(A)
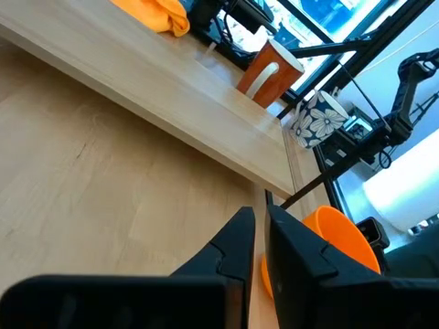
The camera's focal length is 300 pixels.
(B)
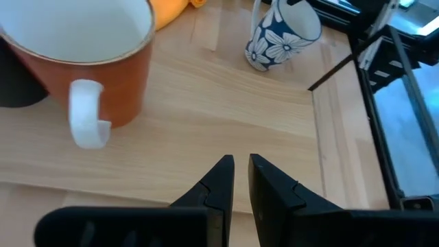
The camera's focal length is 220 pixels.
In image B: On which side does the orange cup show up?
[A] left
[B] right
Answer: [A] left
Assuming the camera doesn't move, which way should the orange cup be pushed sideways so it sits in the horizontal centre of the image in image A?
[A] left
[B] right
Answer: [A] left
